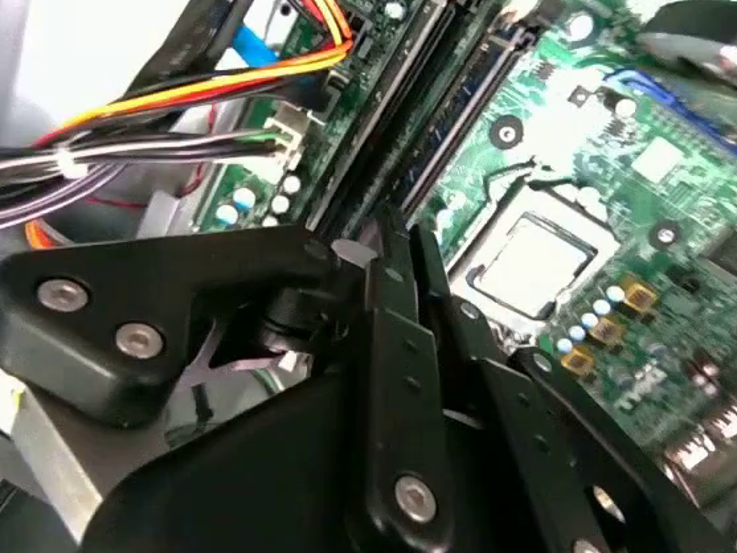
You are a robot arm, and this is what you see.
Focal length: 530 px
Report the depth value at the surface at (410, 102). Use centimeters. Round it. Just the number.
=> 17
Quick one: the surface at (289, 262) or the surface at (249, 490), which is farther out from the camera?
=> surface at (289, 262)
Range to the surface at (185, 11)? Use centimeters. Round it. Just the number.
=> 12
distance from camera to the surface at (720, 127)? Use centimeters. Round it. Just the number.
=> 16
